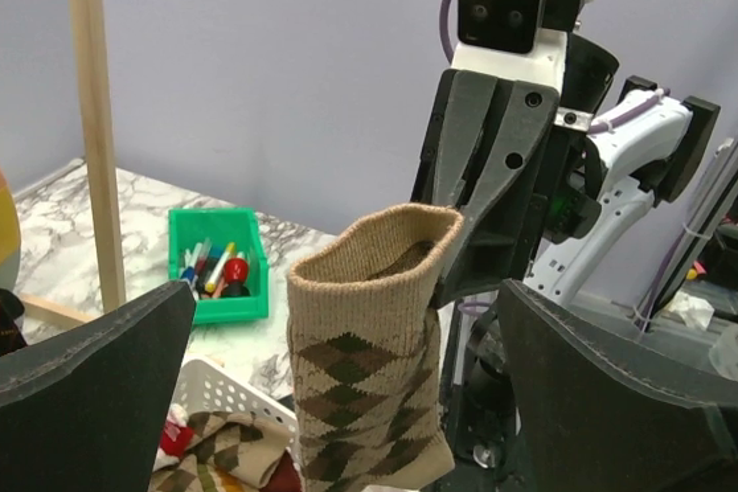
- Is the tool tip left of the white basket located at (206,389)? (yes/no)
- No
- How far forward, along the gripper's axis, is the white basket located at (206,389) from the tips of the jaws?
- 0.135 m
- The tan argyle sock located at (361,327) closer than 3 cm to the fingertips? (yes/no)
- Yes
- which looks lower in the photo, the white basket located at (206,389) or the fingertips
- The white basket located at (206,389)
